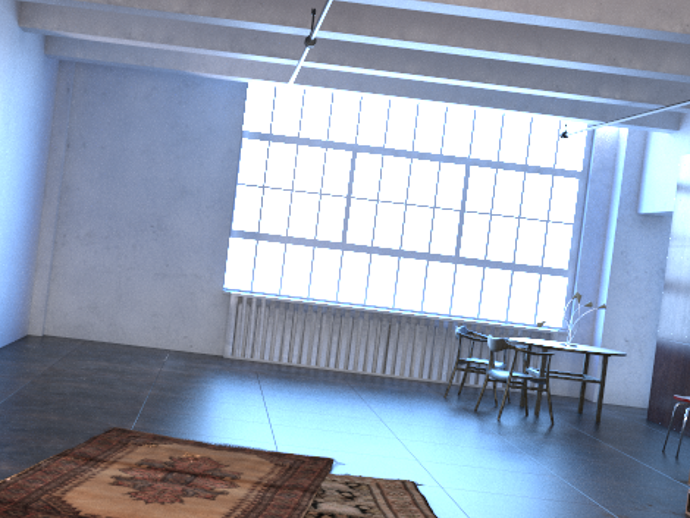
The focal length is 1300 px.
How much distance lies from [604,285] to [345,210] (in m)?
3.52

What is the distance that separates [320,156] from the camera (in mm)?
17318

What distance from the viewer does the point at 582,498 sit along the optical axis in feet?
30.5

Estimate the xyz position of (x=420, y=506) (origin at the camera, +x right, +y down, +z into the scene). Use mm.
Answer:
(458, 1516, 7977)

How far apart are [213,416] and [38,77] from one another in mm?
5810

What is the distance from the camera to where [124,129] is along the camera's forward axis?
1695 cm

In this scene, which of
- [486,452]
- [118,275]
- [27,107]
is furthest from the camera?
[118,275]

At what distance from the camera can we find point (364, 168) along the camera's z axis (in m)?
17.4

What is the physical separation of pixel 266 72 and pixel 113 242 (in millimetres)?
3245

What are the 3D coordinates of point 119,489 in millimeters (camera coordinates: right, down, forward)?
(-1277, 1308, 7278)

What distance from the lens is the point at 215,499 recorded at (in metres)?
7.36

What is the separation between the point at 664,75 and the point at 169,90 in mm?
7176

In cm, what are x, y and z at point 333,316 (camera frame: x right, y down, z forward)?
(-15, 75, 1709)

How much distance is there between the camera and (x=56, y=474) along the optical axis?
7.47 metres

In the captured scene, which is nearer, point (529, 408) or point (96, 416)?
point (96, 416)

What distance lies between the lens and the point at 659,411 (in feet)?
50.3

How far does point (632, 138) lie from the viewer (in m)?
17.2

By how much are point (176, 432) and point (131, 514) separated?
3.23 metres

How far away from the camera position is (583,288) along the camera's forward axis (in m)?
17.6

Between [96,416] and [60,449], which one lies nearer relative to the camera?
[60,449]

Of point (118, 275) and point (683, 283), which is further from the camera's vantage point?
point (118, 275)

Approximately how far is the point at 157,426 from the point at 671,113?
8542mm

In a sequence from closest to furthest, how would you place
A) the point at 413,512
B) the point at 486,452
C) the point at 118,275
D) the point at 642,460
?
the point at 413,512, the point at 486,452, the point at 642,460, the point at 118,275
